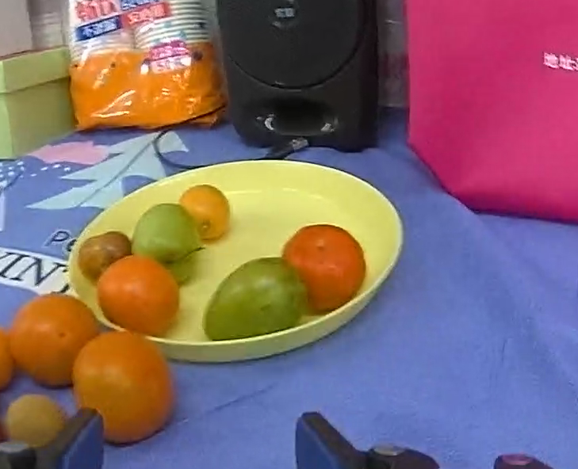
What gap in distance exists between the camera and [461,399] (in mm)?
227

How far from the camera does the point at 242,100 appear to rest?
0.47 metres

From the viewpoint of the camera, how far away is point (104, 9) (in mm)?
503

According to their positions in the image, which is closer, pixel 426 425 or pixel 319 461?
pixel 319 461

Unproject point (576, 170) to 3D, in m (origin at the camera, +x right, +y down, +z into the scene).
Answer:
(0.181, -0.042, 0.336)

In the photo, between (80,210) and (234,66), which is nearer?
(80,210)

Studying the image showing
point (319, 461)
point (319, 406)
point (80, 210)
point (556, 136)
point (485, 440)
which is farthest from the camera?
point (80, 210)

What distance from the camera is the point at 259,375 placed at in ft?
0.81

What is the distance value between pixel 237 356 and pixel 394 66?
382mm

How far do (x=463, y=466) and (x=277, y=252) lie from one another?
0.17 m

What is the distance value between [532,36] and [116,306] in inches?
11.51

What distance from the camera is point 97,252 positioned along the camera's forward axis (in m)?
0.31

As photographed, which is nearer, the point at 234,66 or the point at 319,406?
the point at 319,406

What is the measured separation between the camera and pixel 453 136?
0.34m

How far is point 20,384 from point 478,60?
1.025 ft

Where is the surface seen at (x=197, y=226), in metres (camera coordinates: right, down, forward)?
(-0.049, -0.004, 0.314)

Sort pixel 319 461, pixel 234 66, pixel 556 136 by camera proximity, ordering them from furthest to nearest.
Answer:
pixel 234 66, pixel 556 136, pixel 319 461

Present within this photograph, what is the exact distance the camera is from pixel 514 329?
0.855 feet

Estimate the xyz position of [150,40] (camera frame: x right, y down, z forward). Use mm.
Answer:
(-120, -177, 503)

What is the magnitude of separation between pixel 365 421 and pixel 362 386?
2.0 cm

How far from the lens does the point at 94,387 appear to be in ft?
0.67

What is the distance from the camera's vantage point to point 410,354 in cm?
25.4
